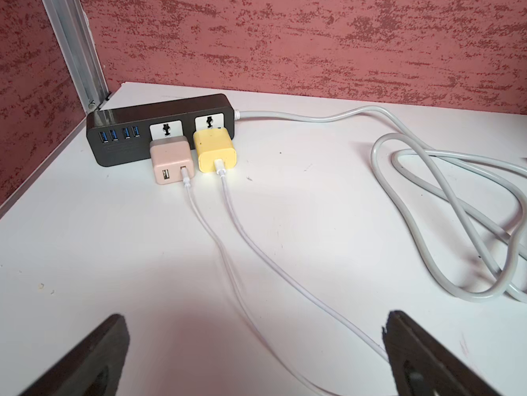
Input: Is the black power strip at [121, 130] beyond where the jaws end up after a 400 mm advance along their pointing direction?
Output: no
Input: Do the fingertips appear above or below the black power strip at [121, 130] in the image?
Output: below
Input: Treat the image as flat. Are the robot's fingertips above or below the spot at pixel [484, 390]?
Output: above
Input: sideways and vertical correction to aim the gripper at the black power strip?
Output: left: 141 mm; up: 1 mm
